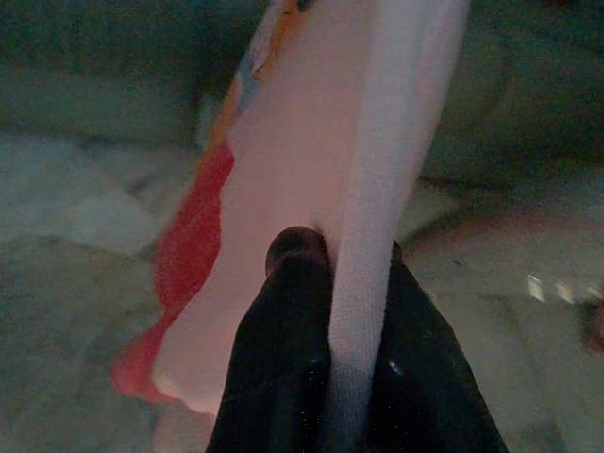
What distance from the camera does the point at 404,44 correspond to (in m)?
0.06

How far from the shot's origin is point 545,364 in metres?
0.93

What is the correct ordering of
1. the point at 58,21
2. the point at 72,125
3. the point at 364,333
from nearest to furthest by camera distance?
the point at 364,333 → the point at 58,21 → the point at 72,125

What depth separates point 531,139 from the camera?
0.88 metres

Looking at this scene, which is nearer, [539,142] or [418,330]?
[418,330]

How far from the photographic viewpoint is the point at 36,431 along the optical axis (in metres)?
0.55

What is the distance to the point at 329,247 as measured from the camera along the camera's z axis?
0.09 meters

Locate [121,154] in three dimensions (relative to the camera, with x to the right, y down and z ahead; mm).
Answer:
(-402, -157, 833)

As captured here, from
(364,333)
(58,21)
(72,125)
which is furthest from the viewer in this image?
(72,125)

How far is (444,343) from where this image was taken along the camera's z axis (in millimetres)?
60

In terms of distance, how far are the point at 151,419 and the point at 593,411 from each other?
102.4 centimetres

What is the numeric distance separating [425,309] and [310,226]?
0.134 feet

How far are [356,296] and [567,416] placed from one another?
3.680 ft

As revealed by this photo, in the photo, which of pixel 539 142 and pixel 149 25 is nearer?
pixel 149 25

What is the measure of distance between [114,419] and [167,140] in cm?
53.8

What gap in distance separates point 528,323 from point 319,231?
1081 millimetres

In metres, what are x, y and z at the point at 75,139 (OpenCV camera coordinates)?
(-0.496, -0.188, 0.818)

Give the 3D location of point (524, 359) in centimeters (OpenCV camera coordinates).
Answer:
(54.1, 32.7, 91.0)

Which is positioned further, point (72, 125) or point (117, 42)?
point (72, 125)

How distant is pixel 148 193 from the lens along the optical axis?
811mm

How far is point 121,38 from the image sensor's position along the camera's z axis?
522 millimetres

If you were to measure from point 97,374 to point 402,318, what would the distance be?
682 millimetres

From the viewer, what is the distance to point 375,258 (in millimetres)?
60
